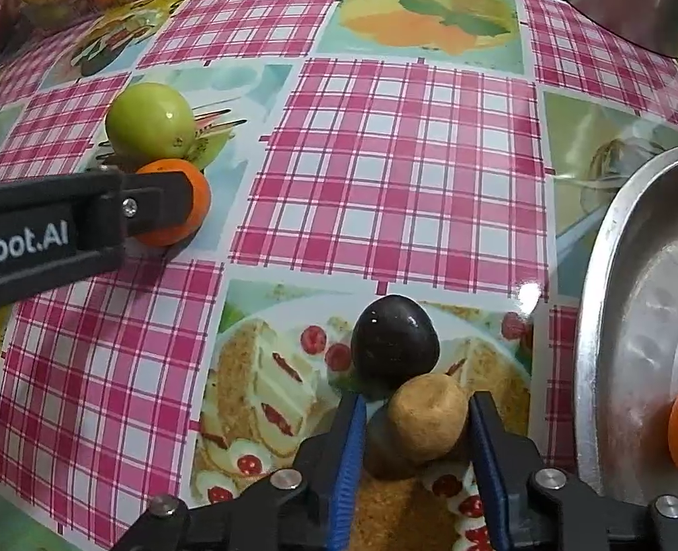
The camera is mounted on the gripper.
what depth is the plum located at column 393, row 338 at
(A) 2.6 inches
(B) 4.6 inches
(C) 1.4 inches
(B)
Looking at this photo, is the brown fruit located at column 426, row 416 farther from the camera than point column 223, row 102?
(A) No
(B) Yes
(A)
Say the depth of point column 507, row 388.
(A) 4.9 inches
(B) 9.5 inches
(A)
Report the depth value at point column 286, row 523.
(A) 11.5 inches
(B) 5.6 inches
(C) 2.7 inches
(C)
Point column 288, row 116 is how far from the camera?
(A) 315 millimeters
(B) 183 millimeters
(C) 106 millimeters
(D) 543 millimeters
(B)
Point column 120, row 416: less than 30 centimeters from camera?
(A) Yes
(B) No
(A)
